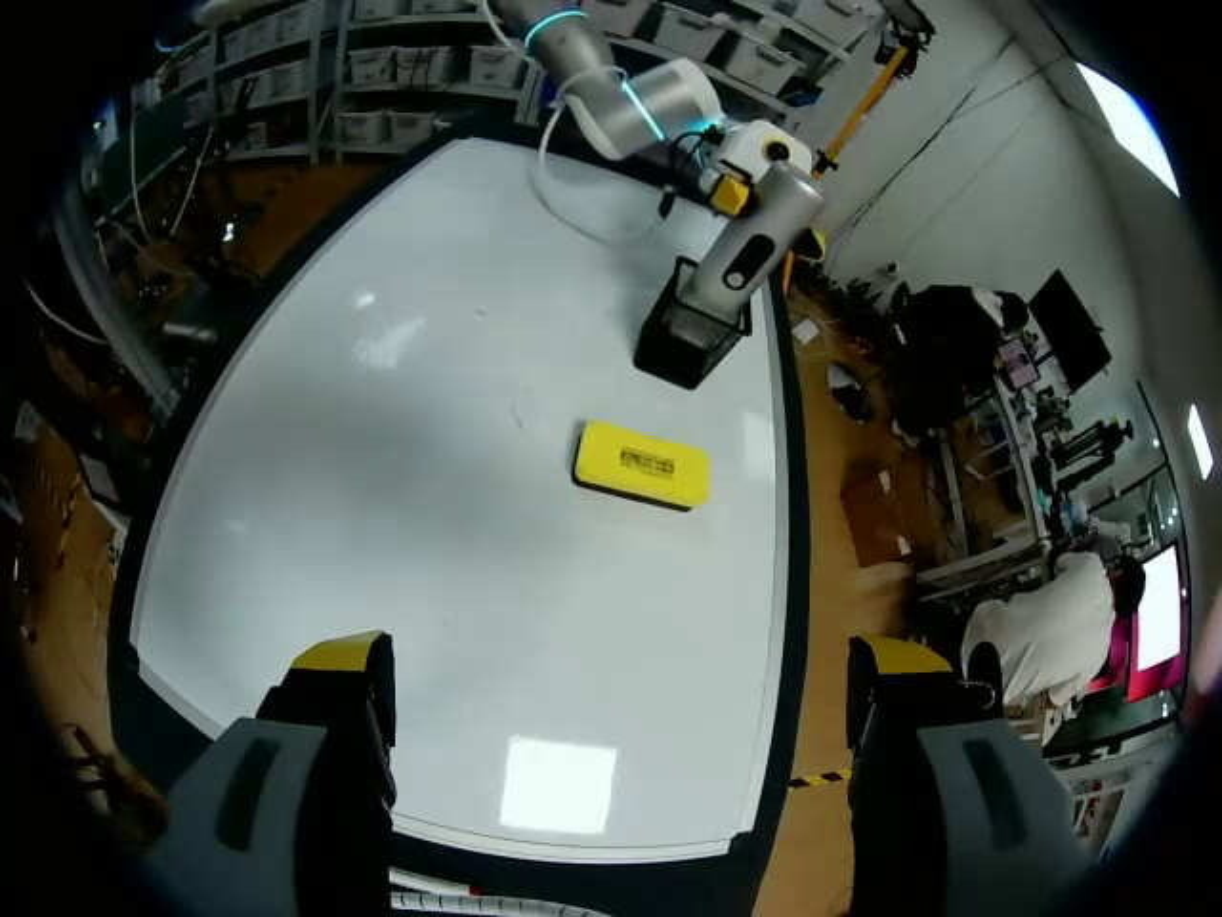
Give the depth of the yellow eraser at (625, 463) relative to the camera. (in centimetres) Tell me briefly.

The distance between the lens and the yellow eraser at (625, 463) is 31.6 cm.

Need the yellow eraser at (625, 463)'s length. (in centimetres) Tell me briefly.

Physically, the yellow eraser at (625, 463) is about 10.9 cm in length.

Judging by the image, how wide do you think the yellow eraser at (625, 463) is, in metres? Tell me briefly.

From the image, the width of the yellow eraser at (625, 463) is estimated at 0.053 m.

